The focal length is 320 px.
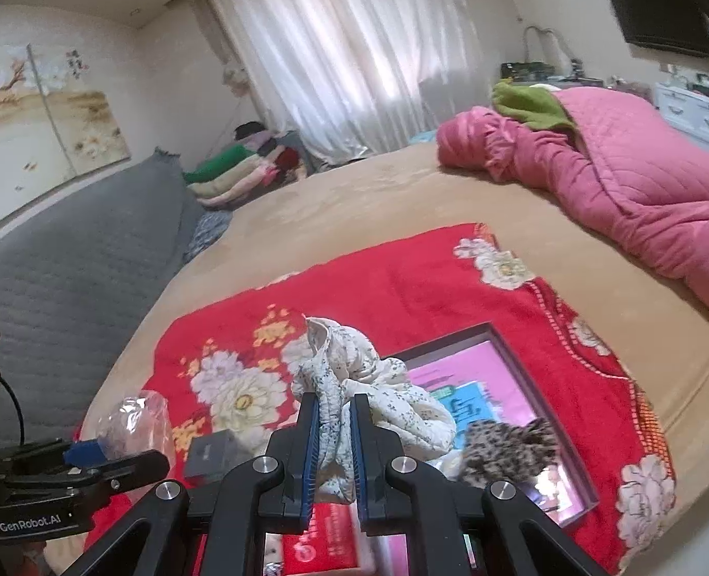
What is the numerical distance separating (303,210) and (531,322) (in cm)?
105.4

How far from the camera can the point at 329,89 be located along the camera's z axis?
2.317 metres

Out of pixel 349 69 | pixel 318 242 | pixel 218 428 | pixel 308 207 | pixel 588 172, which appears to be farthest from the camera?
pixel 349 69

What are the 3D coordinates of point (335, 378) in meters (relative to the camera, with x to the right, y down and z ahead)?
(-0.008, 0.037, 0.126)

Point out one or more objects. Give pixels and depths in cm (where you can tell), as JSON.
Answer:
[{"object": "flowery cloth", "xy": [370, 395]}, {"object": "tray", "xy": [521, 378], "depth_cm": 35.6}]

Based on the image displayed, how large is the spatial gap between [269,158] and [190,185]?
25.60 inches

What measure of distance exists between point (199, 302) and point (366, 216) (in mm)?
585

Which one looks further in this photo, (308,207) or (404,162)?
(404,162)

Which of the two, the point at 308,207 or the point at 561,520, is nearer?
the point at 561,520

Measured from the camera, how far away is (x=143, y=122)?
1.676 m

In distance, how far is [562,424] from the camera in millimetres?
284

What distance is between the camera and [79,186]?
41.12 inches

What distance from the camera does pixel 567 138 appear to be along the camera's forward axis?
0.698 meters

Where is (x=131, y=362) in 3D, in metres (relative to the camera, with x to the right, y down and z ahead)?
(-0.647, 0.202, 0.743)

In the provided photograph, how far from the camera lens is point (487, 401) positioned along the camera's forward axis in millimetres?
361

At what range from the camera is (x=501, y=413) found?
338 mm

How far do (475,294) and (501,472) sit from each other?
329 millimetres

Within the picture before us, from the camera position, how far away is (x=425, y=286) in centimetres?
57.9
